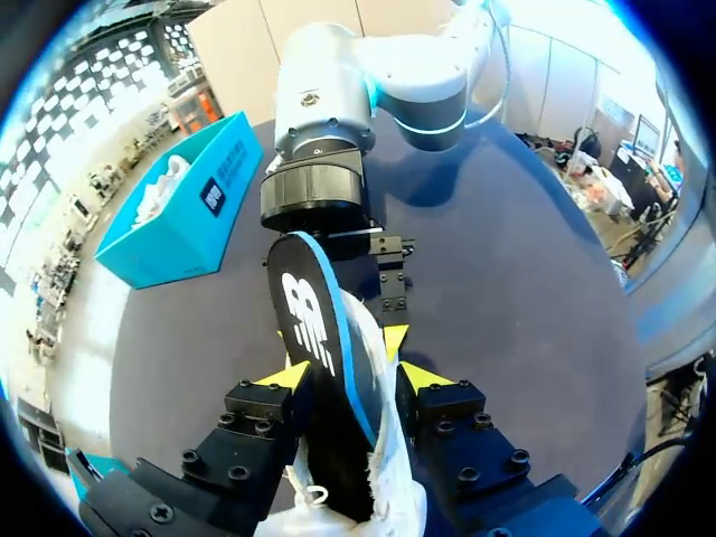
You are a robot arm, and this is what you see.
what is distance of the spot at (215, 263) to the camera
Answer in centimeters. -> Somewhere near 32.8 cm.
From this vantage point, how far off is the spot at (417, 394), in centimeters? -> It's roughly 7.9 cm from the lens.
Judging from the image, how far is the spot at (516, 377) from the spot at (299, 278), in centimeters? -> Just about 23.1 cm.
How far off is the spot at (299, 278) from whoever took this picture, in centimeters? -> The spot at (299, 278) sits about 12.5 cm away.
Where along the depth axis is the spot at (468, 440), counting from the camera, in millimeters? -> It's 54 mm away.
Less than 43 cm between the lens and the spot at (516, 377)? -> yes
